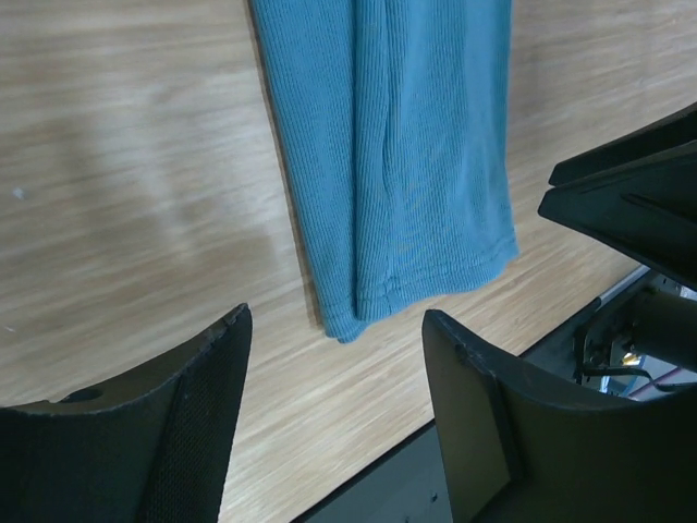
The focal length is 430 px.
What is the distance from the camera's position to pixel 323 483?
23.5cm

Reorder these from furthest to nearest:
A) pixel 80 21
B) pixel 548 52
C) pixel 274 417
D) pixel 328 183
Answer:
pixel 548 52 > pixel 274 417 > pixel 328 183 > pixel 80 21

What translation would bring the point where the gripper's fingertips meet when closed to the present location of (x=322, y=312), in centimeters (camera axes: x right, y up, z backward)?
(-0.9, -0.4, -4.7)

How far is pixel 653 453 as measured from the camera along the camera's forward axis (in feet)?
0.146

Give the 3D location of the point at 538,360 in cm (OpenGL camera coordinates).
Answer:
(15.0, -7.6, -33.8)

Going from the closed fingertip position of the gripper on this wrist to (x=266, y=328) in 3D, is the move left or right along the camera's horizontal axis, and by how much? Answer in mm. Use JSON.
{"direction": "left", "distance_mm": 34}

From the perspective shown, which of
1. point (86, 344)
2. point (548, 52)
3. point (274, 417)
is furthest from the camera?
point (548, 52)

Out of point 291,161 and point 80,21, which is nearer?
point 80,21

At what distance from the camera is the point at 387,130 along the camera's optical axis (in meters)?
0.183

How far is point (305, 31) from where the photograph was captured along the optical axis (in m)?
0.158

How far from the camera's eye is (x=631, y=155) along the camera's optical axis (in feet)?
0.699

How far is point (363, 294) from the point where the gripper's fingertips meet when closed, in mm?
47

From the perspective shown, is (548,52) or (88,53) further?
(548,52)

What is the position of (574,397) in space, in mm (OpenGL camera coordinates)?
(37, -22, -70)

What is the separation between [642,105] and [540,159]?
0.136 metres

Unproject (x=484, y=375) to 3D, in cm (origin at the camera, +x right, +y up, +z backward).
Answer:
(2.7, -2.3, -8.6)

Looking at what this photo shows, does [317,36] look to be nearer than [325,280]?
Yes

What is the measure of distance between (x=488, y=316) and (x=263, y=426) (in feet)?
0.539

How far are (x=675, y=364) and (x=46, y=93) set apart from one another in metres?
0.473

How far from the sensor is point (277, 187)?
17.6 centimetres

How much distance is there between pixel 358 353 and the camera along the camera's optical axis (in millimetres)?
226

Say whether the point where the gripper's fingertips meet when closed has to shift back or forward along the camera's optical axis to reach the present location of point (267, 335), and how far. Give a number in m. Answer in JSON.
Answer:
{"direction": "forward", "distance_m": 0.041}

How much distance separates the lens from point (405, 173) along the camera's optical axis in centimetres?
19.5

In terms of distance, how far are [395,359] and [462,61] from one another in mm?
157

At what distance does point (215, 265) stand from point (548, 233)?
23.9 cm

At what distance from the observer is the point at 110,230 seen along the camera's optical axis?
0.144 meters

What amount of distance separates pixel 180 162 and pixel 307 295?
80 mm
